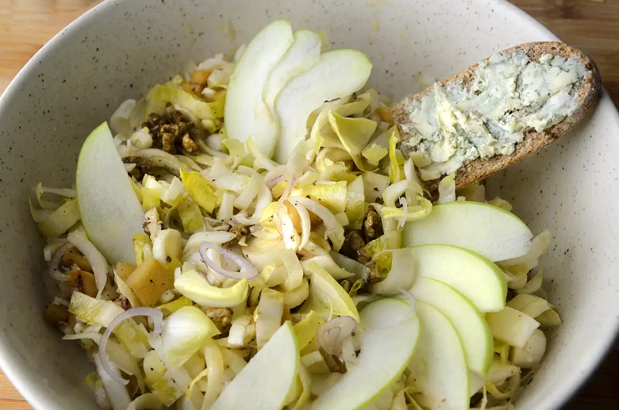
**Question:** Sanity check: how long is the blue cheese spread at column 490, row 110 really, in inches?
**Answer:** 3.5 in

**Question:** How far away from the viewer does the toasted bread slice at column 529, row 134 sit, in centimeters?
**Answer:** 32.5 cm

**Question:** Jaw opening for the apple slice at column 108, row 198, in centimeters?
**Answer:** 2.6 cm

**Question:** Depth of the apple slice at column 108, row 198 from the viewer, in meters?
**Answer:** 0.330 m

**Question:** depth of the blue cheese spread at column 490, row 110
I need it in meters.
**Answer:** 0.327 m

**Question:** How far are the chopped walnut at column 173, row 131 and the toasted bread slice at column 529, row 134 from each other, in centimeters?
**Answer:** 16.9 cm

